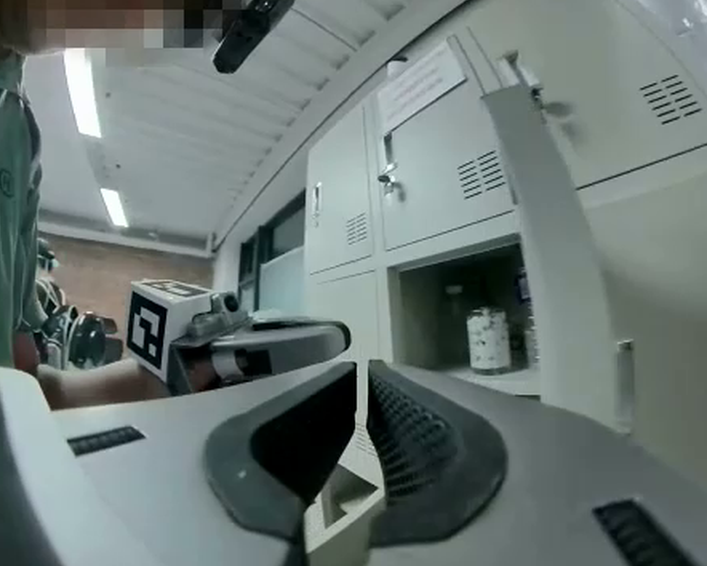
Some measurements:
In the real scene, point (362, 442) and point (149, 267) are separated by 193.7 inches, point to point.
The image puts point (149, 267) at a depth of 144.8 inches.
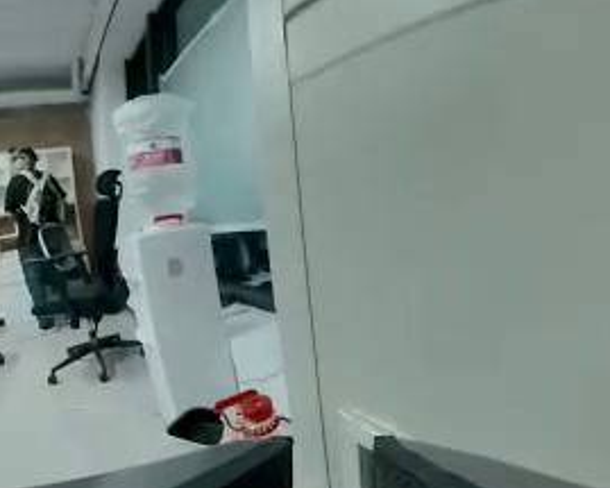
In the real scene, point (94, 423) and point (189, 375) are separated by 26.7 inches, point to point.
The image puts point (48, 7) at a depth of 91.7 inches.
